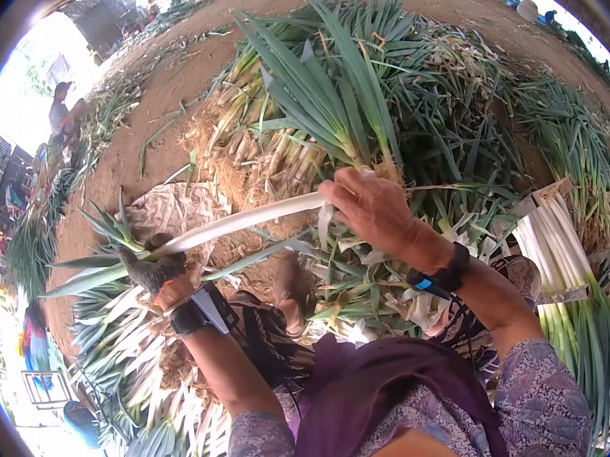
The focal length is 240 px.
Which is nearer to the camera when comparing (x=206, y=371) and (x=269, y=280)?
(x=206, y=371)

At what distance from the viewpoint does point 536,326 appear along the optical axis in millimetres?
162

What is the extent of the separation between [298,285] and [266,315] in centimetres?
32.7

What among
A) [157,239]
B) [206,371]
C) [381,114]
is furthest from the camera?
[381,114]

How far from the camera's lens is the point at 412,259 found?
0.256 m

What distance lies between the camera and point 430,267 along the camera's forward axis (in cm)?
24.9

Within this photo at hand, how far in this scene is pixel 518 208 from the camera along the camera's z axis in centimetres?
41.0

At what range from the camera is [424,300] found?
515mm

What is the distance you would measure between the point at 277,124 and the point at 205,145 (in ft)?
0.980

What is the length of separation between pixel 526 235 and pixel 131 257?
0.853m

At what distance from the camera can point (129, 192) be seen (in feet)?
3.635

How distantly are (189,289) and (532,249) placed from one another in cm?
76.1

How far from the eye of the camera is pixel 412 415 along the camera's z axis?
17.2 cm

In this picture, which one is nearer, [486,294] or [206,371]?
[486,294]

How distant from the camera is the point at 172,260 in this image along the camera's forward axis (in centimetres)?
29.8

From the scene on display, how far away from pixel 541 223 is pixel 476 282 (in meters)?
0.505

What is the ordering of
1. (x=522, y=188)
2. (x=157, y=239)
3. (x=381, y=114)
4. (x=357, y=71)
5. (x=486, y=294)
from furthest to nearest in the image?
1. (x=522, y=188)
2. (x=381, y=114)
3. (x=357, y=71)
4. (x=157, y=239)
5. (x=486, y=294)

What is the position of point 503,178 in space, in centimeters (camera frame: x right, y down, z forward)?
(75.9, -20.5, 64.6)

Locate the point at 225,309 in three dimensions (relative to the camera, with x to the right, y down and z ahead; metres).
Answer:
(-0.101, 0.100, 0.271)

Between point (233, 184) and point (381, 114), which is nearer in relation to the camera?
point (381, 114)

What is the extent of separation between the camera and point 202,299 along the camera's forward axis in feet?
0.856

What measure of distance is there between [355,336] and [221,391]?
1.500 feet

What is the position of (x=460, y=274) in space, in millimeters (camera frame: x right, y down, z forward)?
(185, 53, 231)
